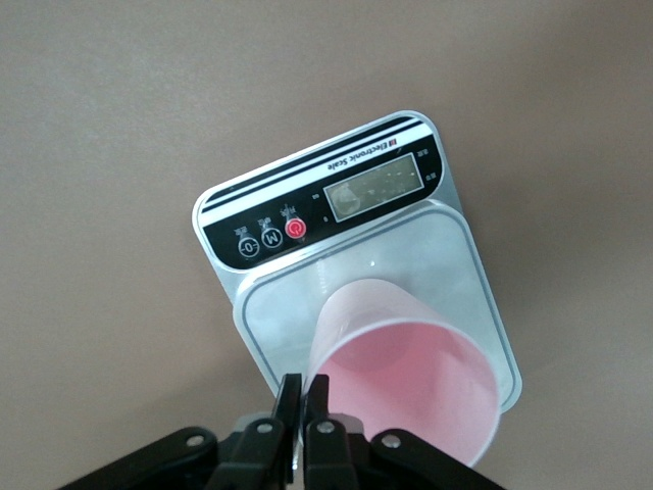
Q1. Give a pixel on the steel scale, and its distance along the optical axis in centimeters.
A1. (x=352, y=267), 23.5 centimetres

Q2. How far would I have to move to get from point (x=448, y=379) to point (x=176, y=294) in a straight line in centimeters? Number only.
A2. 17.7

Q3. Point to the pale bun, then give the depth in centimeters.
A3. not in frame

Q4. Range to point (x=94, y=389) in centimeters? Number only.
A4. 27.3

